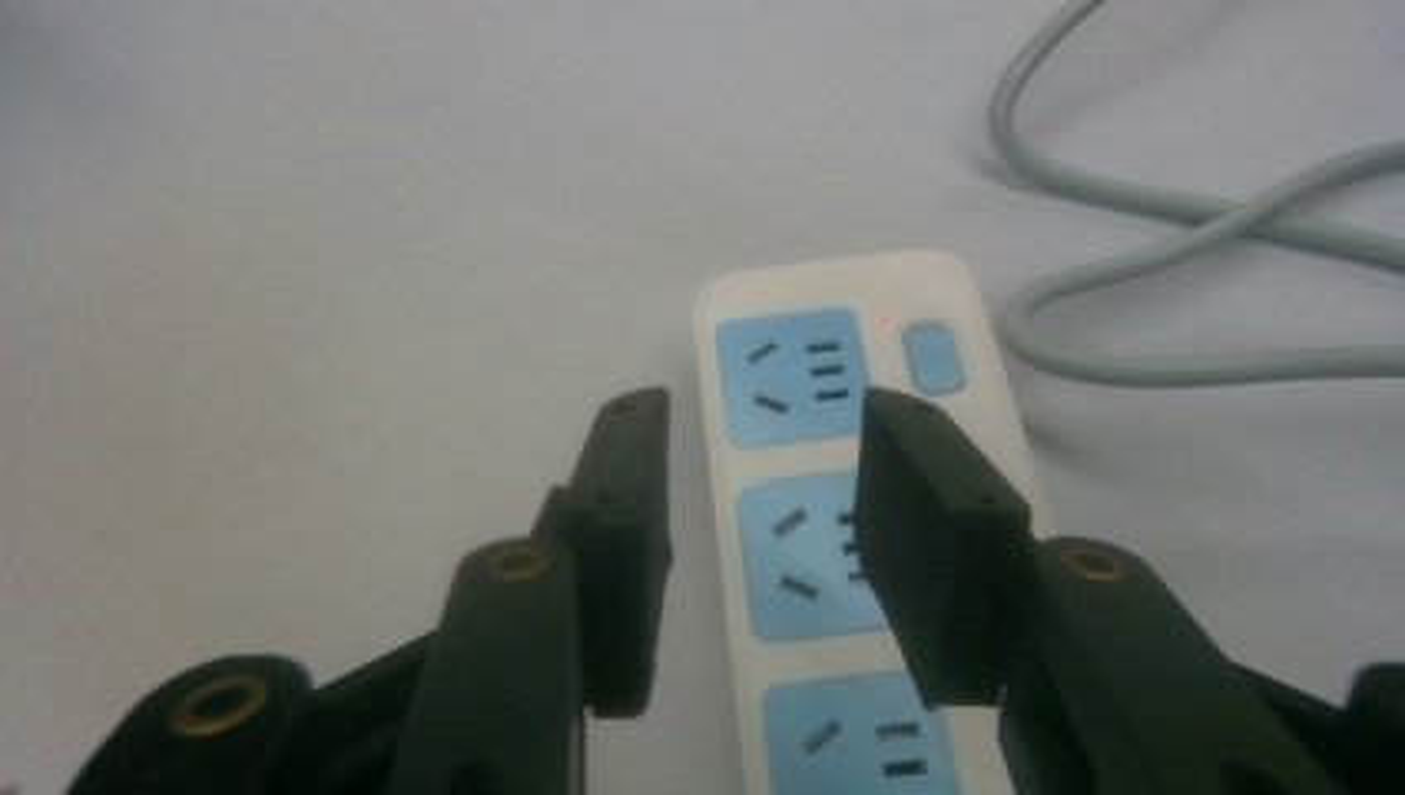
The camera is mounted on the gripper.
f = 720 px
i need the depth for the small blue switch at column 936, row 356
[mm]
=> 168 millimetres
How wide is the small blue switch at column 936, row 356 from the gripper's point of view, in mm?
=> 13 millimetres
